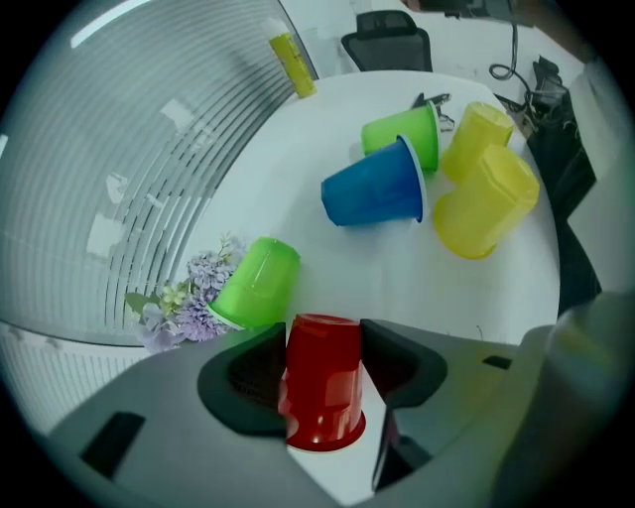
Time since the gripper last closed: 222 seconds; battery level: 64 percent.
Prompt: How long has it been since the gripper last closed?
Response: It has been 222 seconds since the gripper last closed.

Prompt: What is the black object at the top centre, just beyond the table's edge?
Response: A chair

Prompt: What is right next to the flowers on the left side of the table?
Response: A green cup

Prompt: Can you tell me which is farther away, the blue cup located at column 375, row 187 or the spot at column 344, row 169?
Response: The spot at column 344, row 169

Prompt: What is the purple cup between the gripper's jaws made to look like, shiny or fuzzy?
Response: Shiny, but the cup is red, not purple.

